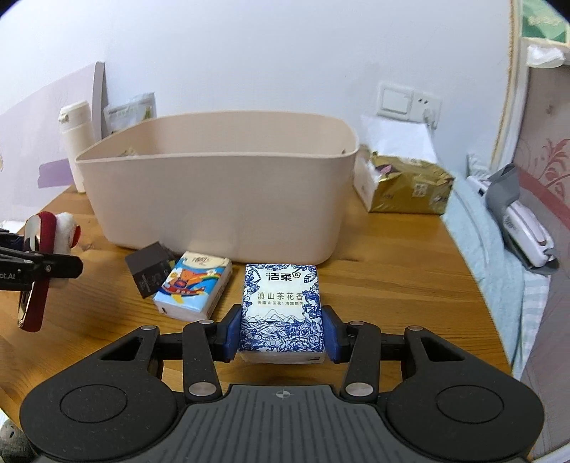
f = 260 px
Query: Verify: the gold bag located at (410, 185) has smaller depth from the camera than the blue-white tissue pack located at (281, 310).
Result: No
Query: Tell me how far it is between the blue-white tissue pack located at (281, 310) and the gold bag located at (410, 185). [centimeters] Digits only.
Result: 28.8
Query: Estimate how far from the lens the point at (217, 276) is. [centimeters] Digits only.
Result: 22.4
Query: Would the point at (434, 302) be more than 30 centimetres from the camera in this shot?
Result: No
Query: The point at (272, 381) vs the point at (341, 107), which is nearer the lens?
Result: point at (272, 381)
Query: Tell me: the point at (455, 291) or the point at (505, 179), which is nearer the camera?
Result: point at (455, 291)
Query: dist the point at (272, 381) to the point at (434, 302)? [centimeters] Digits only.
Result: 17.3
